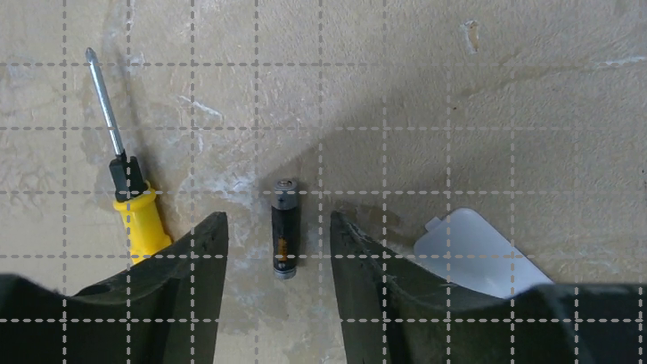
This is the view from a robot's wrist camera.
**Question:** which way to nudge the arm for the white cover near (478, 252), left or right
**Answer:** right

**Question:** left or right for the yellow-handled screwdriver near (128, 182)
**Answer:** left

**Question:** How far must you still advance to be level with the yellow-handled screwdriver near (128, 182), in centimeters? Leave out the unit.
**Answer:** 2.5

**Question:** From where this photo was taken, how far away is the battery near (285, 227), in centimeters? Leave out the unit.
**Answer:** 15.4

